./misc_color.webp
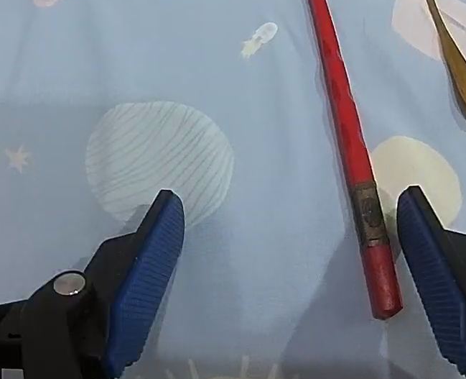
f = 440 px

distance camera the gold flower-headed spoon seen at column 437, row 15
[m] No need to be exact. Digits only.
0.16
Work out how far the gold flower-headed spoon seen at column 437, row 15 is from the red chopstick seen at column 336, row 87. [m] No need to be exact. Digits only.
0.07
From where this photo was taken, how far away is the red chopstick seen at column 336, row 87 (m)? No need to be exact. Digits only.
0.15
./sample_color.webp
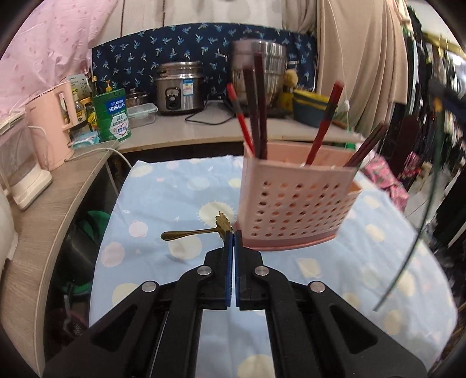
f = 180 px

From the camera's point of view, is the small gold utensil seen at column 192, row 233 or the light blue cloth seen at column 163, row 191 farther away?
light blue cloth
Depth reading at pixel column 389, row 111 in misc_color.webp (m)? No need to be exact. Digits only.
0.14
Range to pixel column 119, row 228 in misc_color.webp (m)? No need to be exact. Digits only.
0.13
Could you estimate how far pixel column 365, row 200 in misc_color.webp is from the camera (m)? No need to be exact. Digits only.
0.13
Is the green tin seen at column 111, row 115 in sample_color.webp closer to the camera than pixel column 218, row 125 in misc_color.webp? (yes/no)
No
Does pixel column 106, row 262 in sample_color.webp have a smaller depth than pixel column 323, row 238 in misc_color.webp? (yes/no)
No
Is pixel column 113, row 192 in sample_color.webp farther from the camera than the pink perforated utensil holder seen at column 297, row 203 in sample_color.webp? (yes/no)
Yes
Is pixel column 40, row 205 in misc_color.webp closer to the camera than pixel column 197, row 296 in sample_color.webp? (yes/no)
No
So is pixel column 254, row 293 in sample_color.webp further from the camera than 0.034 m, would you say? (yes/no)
Yes
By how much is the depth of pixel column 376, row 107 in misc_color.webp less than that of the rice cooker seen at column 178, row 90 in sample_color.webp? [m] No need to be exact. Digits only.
0.53
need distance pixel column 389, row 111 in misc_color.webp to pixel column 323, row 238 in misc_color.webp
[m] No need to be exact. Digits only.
0.05
